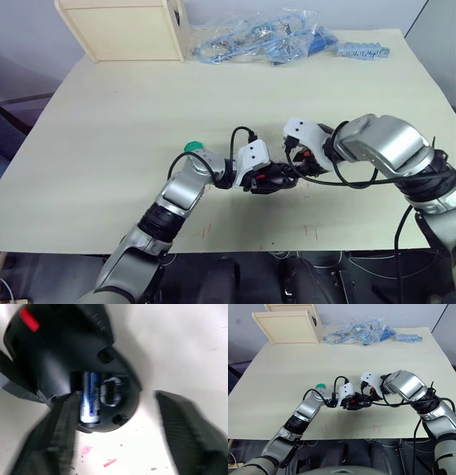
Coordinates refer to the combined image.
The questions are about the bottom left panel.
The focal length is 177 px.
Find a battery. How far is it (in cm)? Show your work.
Position in the image: (89, 397)
Opposite edges: (90, 372), (90, 426)
Span in pixels = 426 - 372 = 54 px
True span: about 3.5 cm
Distance = focal length * true span / span in pixels = 177 * 3.5 / 54 = 11.5 cm
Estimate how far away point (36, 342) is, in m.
0.114
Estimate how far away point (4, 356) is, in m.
0.114
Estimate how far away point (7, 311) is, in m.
0.141
